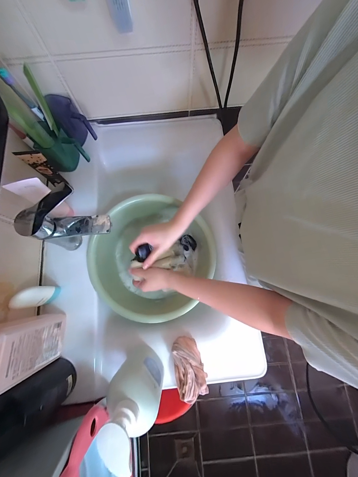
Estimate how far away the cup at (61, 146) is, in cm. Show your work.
Endpoints: (38, 123), (78, 163)
Actual size ≈ 14.0 cm
Size in pixels = √((78 − 38)² + (163 − 123)²) = 57 px
Focal length ≈ 190 px
Depth = focal length × actual size / size in pixels = 190 × 14.0 / 57 = 46.7 cm
